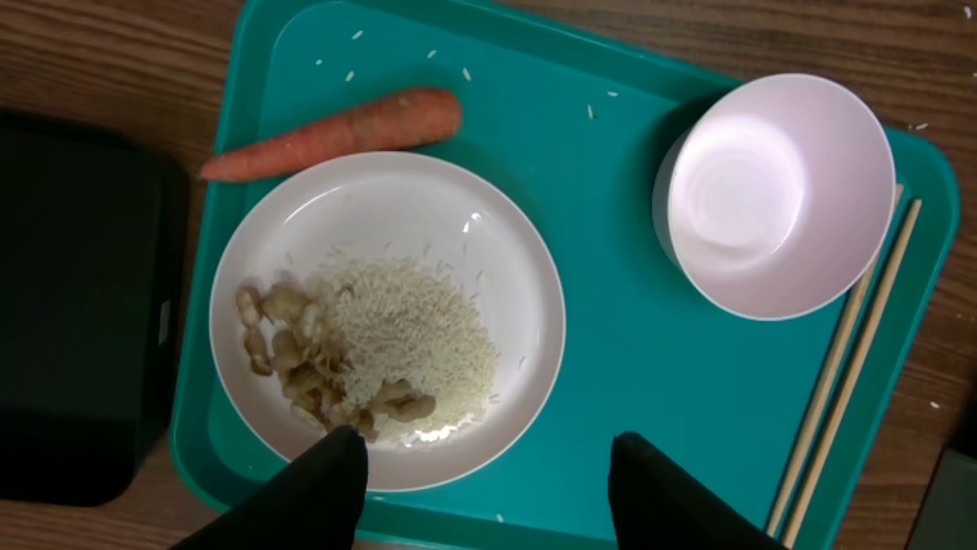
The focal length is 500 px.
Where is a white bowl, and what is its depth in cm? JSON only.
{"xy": [774, 193], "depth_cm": 28.5}
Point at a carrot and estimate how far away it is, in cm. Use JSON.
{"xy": [412, 119], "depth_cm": 23.7}
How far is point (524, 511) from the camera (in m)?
0.311
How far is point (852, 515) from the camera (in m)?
0.339
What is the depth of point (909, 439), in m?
0.333
